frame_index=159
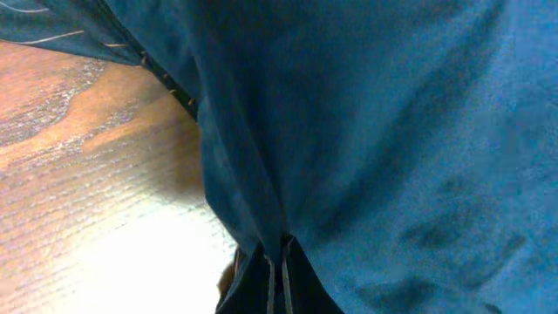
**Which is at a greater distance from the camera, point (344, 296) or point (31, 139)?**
Point (344, 296).

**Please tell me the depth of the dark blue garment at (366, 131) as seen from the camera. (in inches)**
Approx. 5.9 inches.

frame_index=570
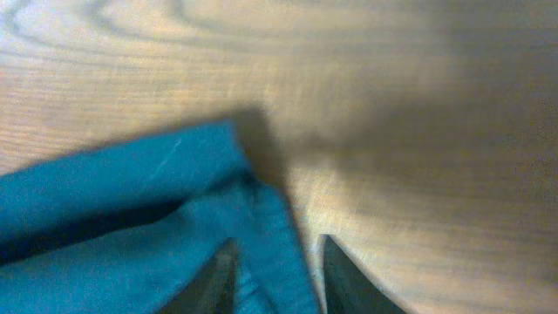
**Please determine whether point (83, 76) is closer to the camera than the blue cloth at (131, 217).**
No.

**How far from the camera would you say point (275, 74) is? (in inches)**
Approx. 7.9 inches.

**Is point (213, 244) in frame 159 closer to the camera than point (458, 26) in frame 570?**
Yes.

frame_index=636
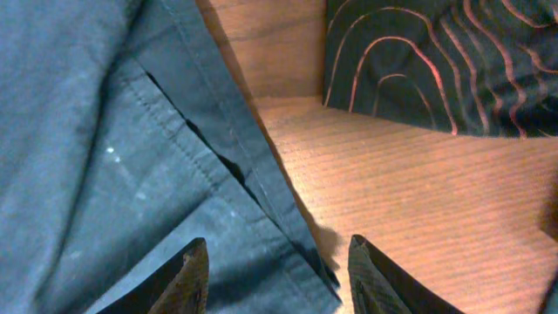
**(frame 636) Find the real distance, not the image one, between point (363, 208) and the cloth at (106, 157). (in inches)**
Approx. 5.9 inches.

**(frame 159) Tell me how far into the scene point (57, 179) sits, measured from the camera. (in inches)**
Approx. 4.9 inches.

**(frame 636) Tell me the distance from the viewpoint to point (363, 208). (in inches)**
Approx. 6.6 inches.

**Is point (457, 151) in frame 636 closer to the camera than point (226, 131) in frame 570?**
Yes.

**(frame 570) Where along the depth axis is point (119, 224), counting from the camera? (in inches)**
Approx. 8.2 inches.

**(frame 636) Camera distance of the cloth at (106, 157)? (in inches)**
Approx. 6.2 inches.

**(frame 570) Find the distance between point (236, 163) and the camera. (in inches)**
Approx. 7.5 inches.

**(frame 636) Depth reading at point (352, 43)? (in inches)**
Approx. 5.8 inches.

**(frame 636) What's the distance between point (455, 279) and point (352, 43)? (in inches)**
Approx. 6.2 inches.

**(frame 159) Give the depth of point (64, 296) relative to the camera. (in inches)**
Approx. 5.1 inches.

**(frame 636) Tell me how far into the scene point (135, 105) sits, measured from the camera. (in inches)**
Approx. 6.0 inches.

